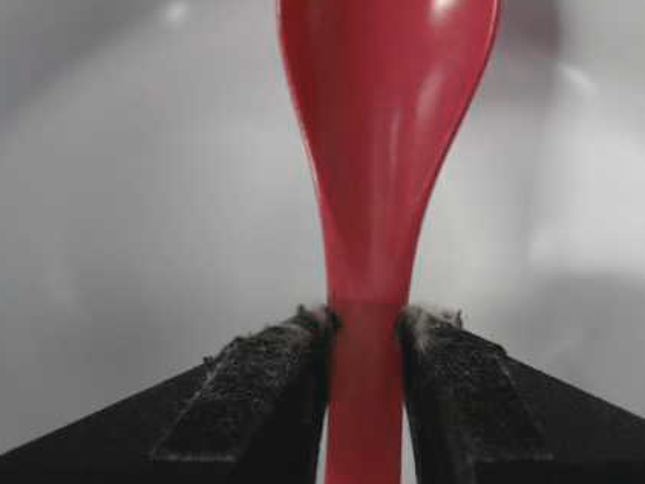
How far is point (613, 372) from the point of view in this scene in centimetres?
19.5

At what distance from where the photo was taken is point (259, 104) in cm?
21.4

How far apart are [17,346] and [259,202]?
5.9 cm

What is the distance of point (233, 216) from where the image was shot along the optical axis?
0.220 meters

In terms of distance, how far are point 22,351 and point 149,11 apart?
0.071 meters

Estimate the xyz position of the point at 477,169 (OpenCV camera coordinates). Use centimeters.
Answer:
(3.3, -1.5, 21.1)

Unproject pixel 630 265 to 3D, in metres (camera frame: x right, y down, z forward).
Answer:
(0.062, 0.005, 0.196)

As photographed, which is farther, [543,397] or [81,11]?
[81,11]

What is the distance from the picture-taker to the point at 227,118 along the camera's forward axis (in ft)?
0.707

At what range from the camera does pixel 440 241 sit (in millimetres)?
217

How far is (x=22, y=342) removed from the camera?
194 millimetres

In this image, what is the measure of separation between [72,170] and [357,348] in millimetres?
76

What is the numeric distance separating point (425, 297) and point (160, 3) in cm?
8.3

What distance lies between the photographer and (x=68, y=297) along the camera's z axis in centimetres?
20.3

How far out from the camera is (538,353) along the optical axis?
209 millimetres

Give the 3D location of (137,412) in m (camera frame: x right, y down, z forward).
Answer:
(-0.019, 0.018, 0.105)

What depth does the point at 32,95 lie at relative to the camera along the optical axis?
194 millimetres

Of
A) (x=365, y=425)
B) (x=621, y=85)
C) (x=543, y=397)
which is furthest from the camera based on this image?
(x=621, y=85)

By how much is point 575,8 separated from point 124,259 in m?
0.104

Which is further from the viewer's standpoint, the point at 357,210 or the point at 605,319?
the point at 605,319

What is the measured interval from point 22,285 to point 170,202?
3.7 centimetres

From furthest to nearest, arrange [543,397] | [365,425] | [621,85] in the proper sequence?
[621,85] > [365,425] > [543,397]
